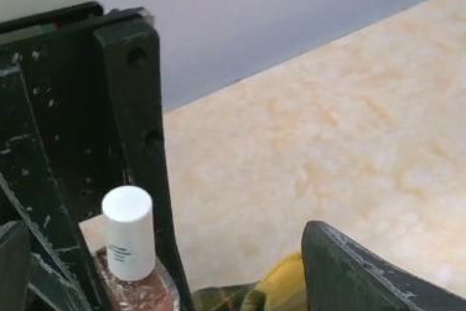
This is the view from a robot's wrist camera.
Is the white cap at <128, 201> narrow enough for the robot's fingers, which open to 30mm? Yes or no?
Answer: Yes.
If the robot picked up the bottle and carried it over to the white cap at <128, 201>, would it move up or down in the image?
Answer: Up.
